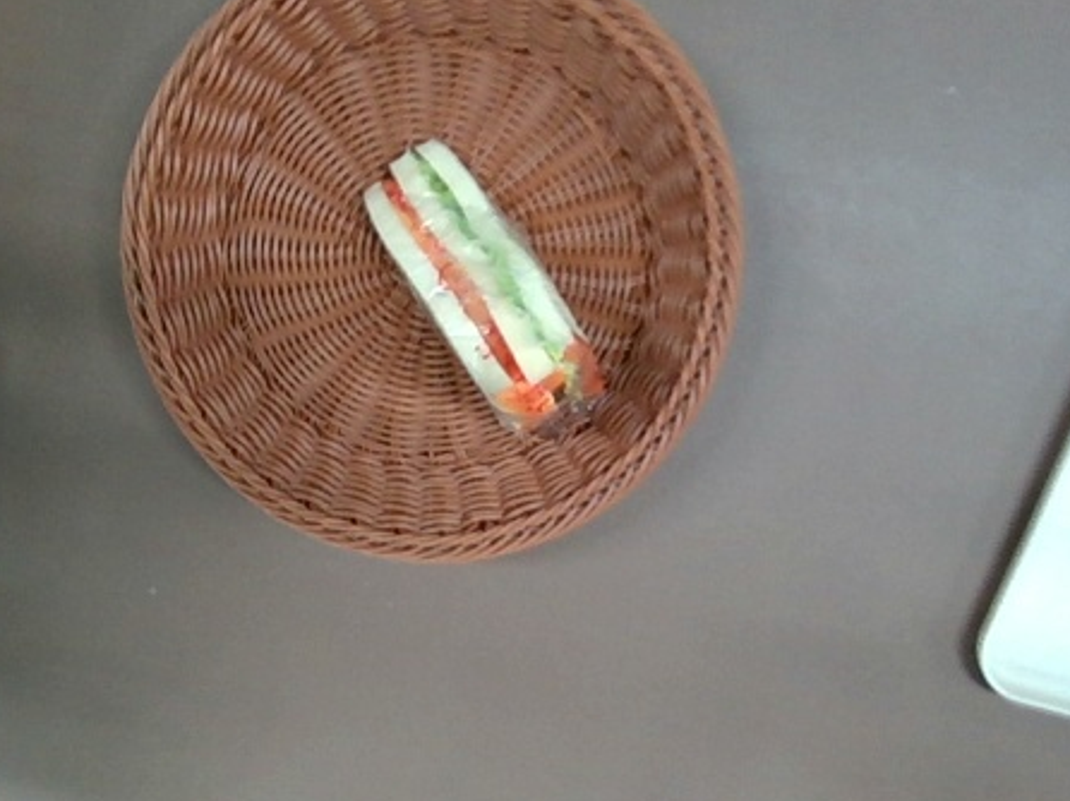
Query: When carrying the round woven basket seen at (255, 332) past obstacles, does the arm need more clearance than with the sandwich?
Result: yes
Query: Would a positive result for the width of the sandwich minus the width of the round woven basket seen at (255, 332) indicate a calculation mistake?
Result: yes
